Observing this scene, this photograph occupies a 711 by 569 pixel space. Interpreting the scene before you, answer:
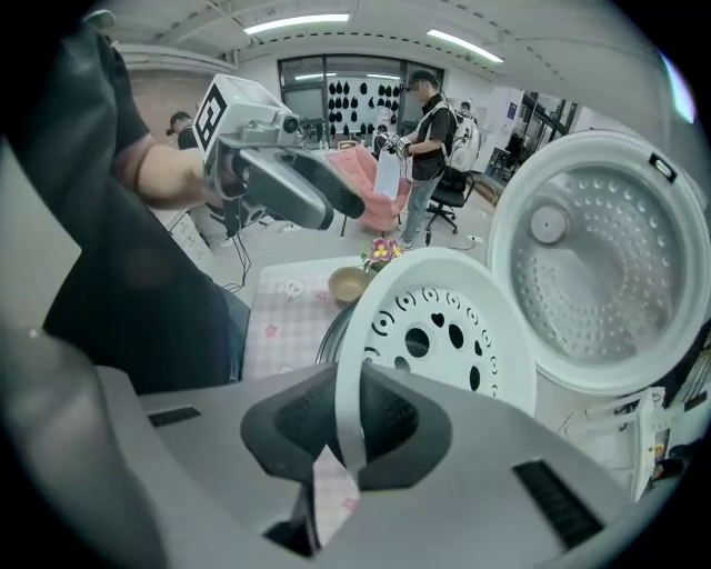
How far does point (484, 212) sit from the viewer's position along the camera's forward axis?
233.7cm

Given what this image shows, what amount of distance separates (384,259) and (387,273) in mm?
271

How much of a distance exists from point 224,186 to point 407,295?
0.675 feet

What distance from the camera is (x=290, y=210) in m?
0.118

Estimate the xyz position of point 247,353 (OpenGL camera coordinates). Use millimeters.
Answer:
(-279, -187, -375)

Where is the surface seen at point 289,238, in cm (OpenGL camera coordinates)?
(-78.7, 52.9, -192.2)

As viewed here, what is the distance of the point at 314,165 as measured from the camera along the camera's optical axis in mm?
160

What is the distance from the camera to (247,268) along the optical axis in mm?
1662

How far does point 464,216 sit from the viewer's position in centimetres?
222.0

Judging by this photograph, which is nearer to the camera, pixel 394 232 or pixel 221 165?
pixel 221 165

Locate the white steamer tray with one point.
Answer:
(439, 332)

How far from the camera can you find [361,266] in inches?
21.69

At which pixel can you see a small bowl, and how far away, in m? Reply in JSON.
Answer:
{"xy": [347, 282], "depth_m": 0.497}

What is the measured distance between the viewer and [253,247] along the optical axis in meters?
1.860

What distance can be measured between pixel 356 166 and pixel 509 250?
6.004ft

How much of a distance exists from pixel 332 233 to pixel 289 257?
0.574 m

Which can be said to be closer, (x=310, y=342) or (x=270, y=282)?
(x=310, y=342)

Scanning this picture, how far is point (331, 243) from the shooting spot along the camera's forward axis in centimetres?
183.3

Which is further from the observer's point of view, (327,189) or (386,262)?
(386,262)
